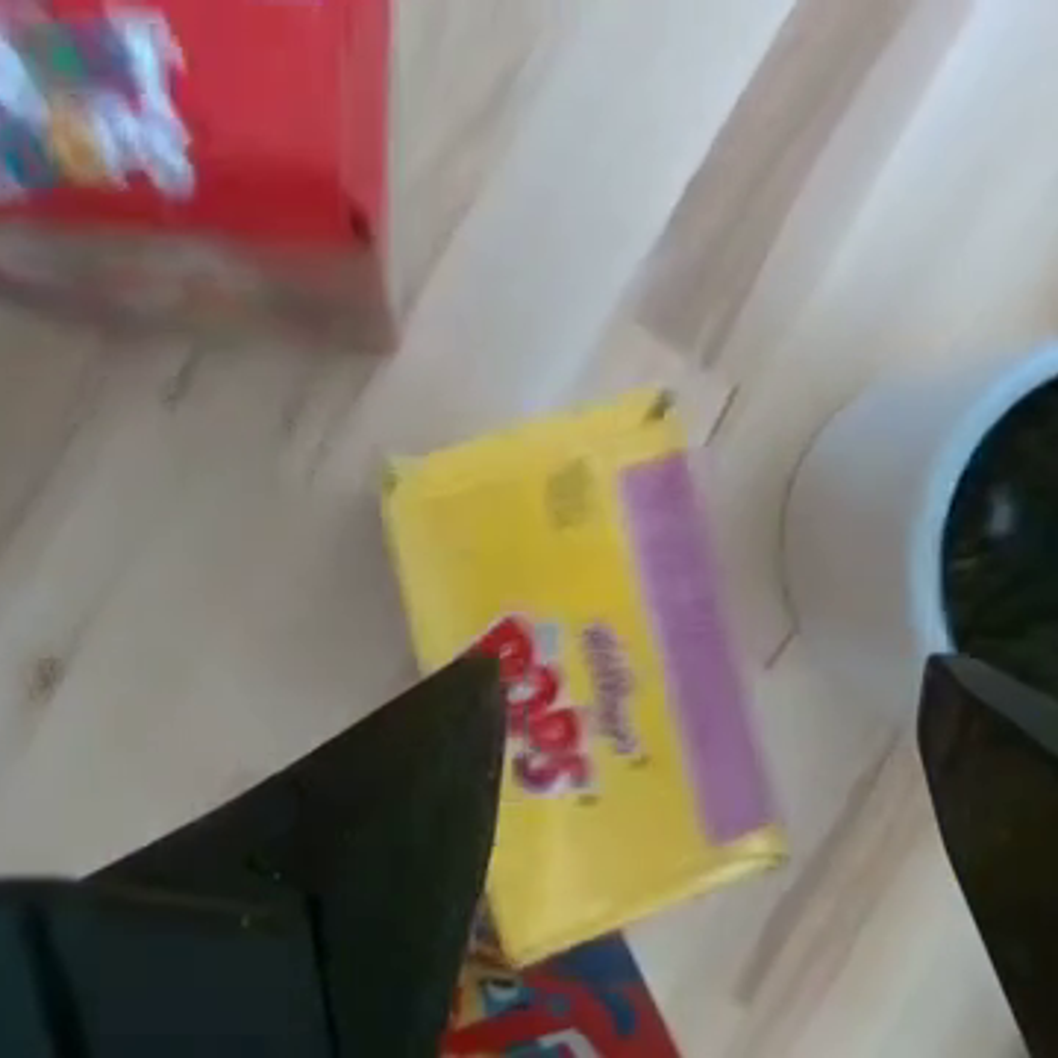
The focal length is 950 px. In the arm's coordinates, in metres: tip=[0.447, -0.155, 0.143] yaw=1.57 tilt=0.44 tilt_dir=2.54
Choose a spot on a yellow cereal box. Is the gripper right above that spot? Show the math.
Yellow cereal box: at (580, 512)
Going straight down, the gripper lands at: (529, 605)
Offset right in the picture ≈ -0.007 m (measured in the arm's xy plane; from this camera angle, the point appears right of the landing spot)
Offset up in the picture ≈ 0.022 m
Picture right, in the arm's axes = (cos(yaw), sin(yaw)) = (cos(1.57), sin(1.57)) = (0.001, 1.000)
Picture up, in the arm's axes = (-sin(yaw), cos(yaw)) = (-1.000, 0.001)
Move = offset right × picture right + offset up × picture up = -0.007 × (0.001, 1.000) + 0.022 × (-1.000, 0.001) = (-0.022, -0.007) m
Goal = tip + move = (0.447, -0.155) + (-0.022, -0.007) = (0.425, -0.162) m
Distance to move = √((-0.022)² + (-0.007)²) = 0.023 m
Lined up (within 0.02 m)? 0.023 ≥ 0.02, so no
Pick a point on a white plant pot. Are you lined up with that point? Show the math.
White plant pot: at (894, 451)
Going straight down, the gripper lands at: (529, 605)
Offset right in the picture ≈ 0.072 m
Offset up in the picture ≈ 0.037 m
Picture right, in the arm's axes = (cos(yaw), sin(yaw)) = (cos(1.57), sin(1.57)) = (0.001, 1.000)
Picture up, in the arm's axes = (-sin(yaw), cos(yaw)) = (-1.000, 0.001)
Move = offset right × picture right + offset up × picture up = 0.072 × (0.001, 1.000) + 0.037 × (-1.000, 0.001) = (-0.037, 0.072) m
Goal = tip + move = (0.447, -0.155) + (-0.037, 0.072) = (0.410, -0.083) m
Distance to move = √((-0.037)² + 0.072²) = 0.081 m
Lined up (within 0.02 m)? 0.081 ≥ 0.02, so no
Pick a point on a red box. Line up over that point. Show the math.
Red box: at (110, 157)
Going straight down, the gripper lands at: (529, 605)
Offset right in the picture ≈ -0.068 m
Offset up in the picture ≈ 0.060 m
Picture right, in the arm's axes = (cos(yaw), sin(yaw)) = (cos(1.57), sin(1.57)) = (0.001, 1.000)
Picture up, in the arm's axes = (-sin(yaw), cos(yaw)) = (-1.000, 0.001)
Move = offset right × picture right + offset up × picture up = -0.068 × (0.001, 1.000) + 0.060 × (-1.000, 0.001) = (-0.060, -0.068) m
Goal = tip + move = (0.447, -0.155) + (-0.060, -0.068) = (0.387, -0.223) m
Distance to move = √((-0.060)² + (-0.068)²) = 0.091 m
Already lined up (within 0.02 m)? 0.091 ≥ 0.02, so no
